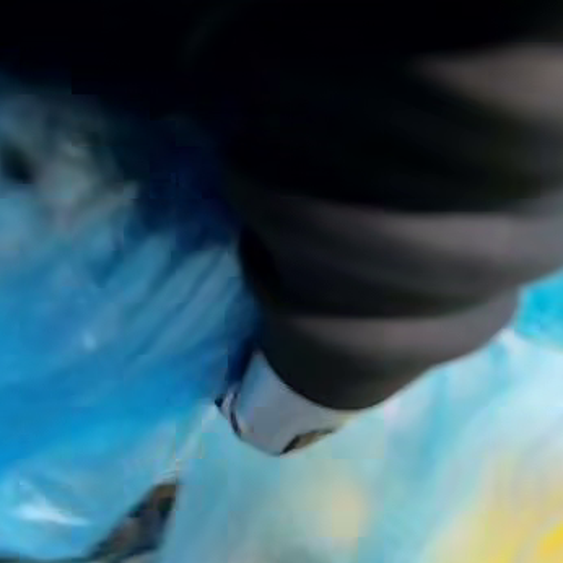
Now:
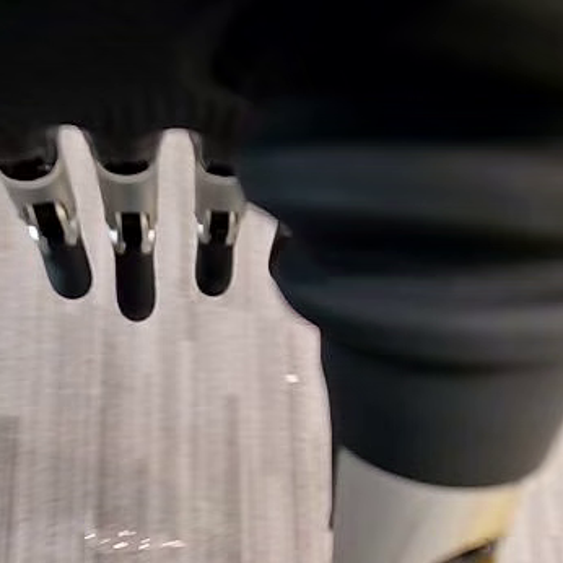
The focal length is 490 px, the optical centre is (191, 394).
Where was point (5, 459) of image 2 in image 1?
out of view
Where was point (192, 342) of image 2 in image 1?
hidden
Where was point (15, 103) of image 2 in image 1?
on the gripper
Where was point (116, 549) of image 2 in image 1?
out of view
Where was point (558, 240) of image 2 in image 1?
on the gripper
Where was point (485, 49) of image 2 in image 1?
on the gripper
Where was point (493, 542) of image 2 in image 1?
moved
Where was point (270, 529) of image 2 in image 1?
hidden
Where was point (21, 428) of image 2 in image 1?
out of view
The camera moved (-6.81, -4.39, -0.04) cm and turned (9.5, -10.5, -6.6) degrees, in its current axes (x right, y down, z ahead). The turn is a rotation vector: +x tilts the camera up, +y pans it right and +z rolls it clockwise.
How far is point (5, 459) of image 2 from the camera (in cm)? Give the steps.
Match in image 1: out of view, so can't triangulate
Depth ≈ 54.1 cm
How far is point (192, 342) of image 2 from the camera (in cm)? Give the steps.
Match in image 1: hidden, so can't triangulate
Depth ≈ 68.0 cm
